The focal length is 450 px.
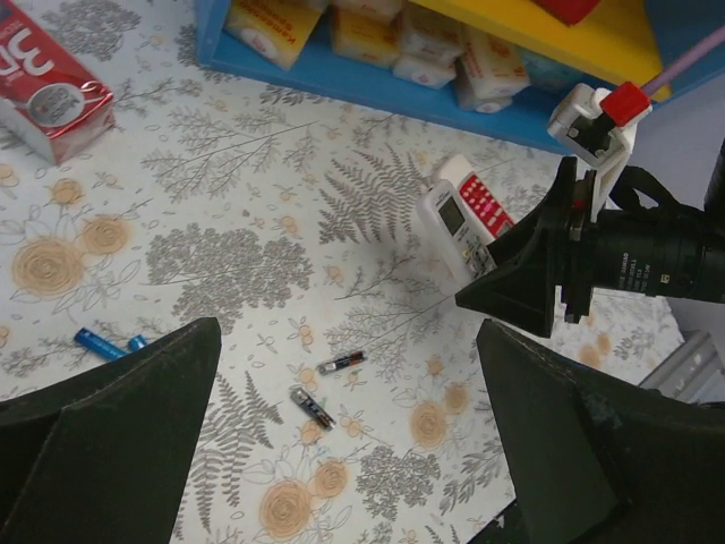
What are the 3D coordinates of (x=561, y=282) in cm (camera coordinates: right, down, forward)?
(13.8, 0.4, 29.3)

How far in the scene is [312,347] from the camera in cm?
37.0

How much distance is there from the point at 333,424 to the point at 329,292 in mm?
110

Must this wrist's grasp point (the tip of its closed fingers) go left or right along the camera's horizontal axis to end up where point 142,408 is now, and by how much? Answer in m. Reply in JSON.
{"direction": "left", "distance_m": 0.045}

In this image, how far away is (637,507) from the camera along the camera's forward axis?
0.224ft

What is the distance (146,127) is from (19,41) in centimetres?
9.0

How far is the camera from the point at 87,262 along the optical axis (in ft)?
1.000

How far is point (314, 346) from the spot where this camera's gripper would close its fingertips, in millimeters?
227

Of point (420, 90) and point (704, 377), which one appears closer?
point (420, 90)

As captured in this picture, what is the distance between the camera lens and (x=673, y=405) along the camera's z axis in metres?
0.077

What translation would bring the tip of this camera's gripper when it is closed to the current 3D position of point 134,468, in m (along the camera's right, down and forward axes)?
(-0.045, 0.022, -0.057)

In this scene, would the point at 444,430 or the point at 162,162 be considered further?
the point at 444,430

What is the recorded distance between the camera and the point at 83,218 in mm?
310

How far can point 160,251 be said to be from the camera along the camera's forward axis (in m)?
0.330

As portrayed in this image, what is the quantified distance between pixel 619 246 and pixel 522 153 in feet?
1.095

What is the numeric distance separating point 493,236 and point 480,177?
0.274 feet

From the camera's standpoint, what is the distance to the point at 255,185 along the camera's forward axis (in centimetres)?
38.1

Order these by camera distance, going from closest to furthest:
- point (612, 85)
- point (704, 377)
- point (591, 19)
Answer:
point (591, 19)
point (612, 85)
point (704, 377)

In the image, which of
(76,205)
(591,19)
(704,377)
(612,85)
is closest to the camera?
(76,205)

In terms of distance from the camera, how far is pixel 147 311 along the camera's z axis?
31.5cm

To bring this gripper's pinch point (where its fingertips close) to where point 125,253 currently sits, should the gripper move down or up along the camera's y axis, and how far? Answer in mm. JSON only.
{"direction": "up", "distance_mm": 34}

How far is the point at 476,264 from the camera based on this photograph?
364mm

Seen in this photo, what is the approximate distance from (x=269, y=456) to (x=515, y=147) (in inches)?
18.70

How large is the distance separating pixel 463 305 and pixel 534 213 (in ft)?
0.301

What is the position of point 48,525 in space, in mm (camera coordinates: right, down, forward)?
(-48, 39, 69)

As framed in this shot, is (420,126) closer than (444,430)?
No

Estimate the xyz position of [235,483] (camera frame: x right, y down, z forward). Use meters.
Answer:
(-0.084, 0.147, 0.314)
